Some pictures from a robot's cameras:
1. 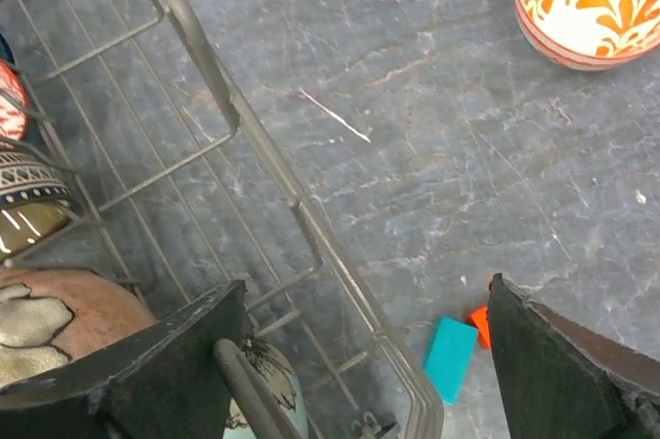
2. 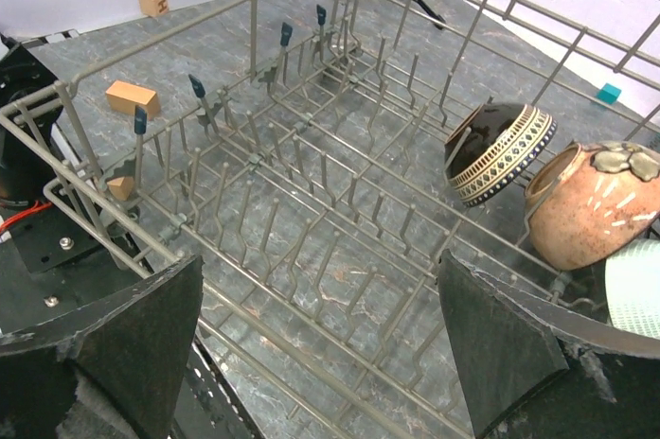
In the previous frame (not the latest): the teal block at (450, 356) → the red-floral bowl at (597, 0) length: 11.2 inches.
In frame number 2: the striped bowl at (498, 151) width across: 3.8 inches.
